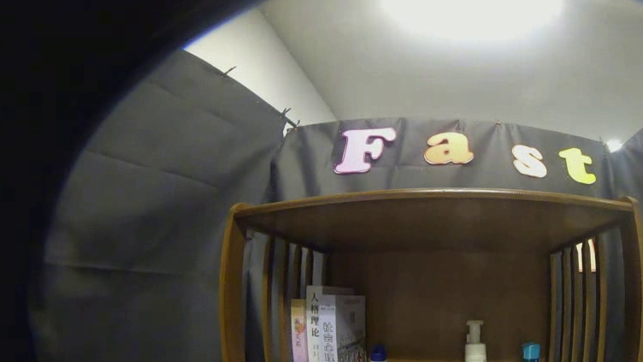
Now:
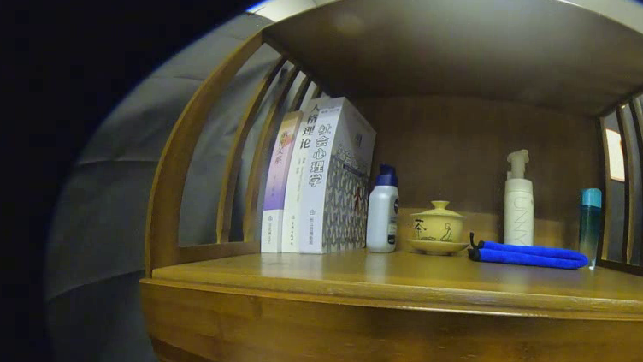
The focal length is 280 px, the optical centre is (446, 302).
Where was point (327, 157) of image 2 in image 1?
[335, 351]
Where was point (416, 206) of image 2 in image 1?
[402, 357]
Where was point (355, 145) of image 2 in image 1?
[351, 324]
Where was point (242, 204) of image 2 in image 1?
out of view
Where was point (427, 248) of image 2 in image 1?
out of view
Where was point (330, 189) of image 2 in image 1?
out of view
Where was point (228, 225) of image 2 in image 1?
out of view
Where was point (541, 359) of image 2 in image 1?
out of view
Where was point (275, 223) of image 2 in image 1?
out of view
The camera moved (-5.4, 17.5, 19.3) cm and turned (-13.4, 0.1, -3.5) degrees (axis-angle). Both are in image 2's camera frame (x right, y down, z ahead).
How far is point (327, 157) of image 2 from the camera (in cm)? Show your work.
Match in image 1: (335, 351)
Lens distortion: too large to triangulate
Estimated depth ≈ 27.0 cm
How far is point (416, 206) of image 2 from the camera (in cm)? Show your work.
Match in image 1: (402, 357)
Lens distortion: too large to triangulate
Estimated depth ≈ 44.8 cm
